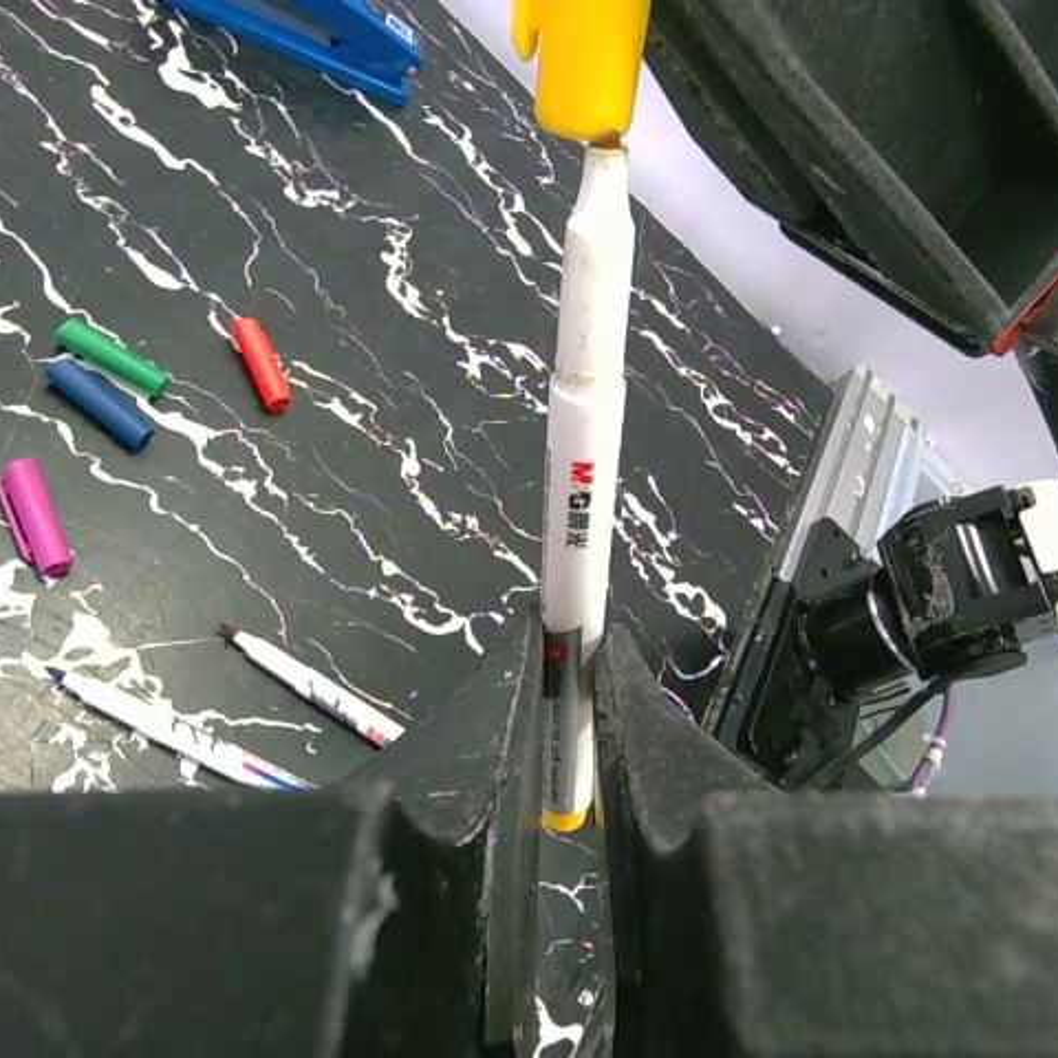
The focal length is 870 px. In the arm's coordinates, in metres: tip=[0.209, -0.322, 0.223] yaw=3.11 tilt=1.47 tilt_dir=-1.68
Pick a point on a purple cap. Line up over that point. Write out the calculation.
Purple cap: at (25, 497)
Where the gripper would land: (222, 858)
Error right in the picture ≈ -0.095 m
Error up in the picture ≈ 0.106 m
Picture right, in the arm's axes = (cos(yaw), sin(yaw)) = (cos(3.11), sin(3.11)) = (-1.000, 0.032)
Picture up, in the arm's axes = (-sin(yaw), cos(yaw)) = (-0.032, -1.000)
Move = error right × picture right + error up × picture up = -0.095 × (-1.000, 0.032) + 0.106 × (-0.032, -1.000) = (0.092, -0.109) m
New position = tip + move = (0.209, -0.322) + (0.092, -0.109) = (0.301, -0.431) m
Length of the move = √(0.092² + (-0.109)²) = 0.143 m
Lined up already (within 0.02 m)? 0.143 ≥ 0.02, so no
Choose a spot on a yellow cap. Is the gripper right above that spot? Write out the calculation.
Yellow cap: at (587, 38)
Where the gripper would land: (222, 858)
Error right in the picture ≈ -0.050 m, after correcting for the viewing angle (in raw pixels, the point is right of the landing spot)
Error up in the picture ≈ 0.025 m
Picture right, in the arm's axes = (cos(yaw), sin(yaw)) = (cos(3.11), sin(3.11)) = (-1.000, 0.032)
Picture up, in the arm's axes = (-sin(yaw), cos(yaw)) = (-0.032, -1.000)
Move = error right × picture right + error up × picture up = -0.050 × (-1.000, 0.032) + 0.025 × (-0.032, -1.000) = (0.049, -0.027) m
New position = tip + move = (0.209, -0.322) + (0.049, -0.027) = (0.258, -0.349) m
Length of the move = √(0.049² + (-0.027)²) = 0.056 m
Lined up (within 0.02 m)? 0.056 ≥ 0.02, so no
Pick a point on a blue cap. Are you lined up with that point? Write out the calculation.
Blue cap: at (78, 384)
Where the gripper would land: (222, 858)
Error right in the picture ≈ -0.094 m
Error up in the picture ≈ 0.159 m
Picture right, in the arm's axes = (cos(yaw), sin(yaw)) = (cos(3.11), sin(3.11)) = (-1.000, 0.032)
Picture up, in the arm's axes = (-sin(yaw), cos(yaw)) = (-0.032, -1.000)
Move = error right × picture right + error up × picture up = -0.094 × (-1.000, 0.032) + 0.159 × (-0.032, -1.000) = (0.089, -0.162) m
New position = tip + move = (0.209, -0.322) + (0.089, -0.162) = (0.298, -0.484) m
Length of the move = √(0.089² + (-0.162)²) = 0.185 m
Lined up (within 0.02 m)? 0.185 ≥ 0.02, so no
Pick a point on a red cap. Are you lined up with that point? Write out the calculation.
Red cap: at (254, 347)
Where the gripper would land: (222, 858)
Error right in the picture ≈ -0.037 m, after correcting for the viewing angle (in raw pixels, the point is right of the landing spot)
Error up in the picture ≈ 0.208 m
Picture right, in the arm's axes = (cos(yaw), sin(yaw)) = (cos(3.11), sin(3.11)) = (-1.000, 0.032)
Picture up, in the arm's axes = (-sin(yaw), cos(yaw)) = (-0.032, -1.000)
Move = error right × picture right + error up × picture up = -0.037 × (-1.000, 0.032) + 0.208 × (-0.032, -1.000) = (0.030, -0.209) m
New position = tip + move = (0.209, -0.322) + (0.030, -0.209) = (0.239, -0.531) m
Length of the move = √(0.030² + (-0.209)²) = 0.211 m
Lined up (within 0.02 m)? 0.211 ≥ 0.02, so no
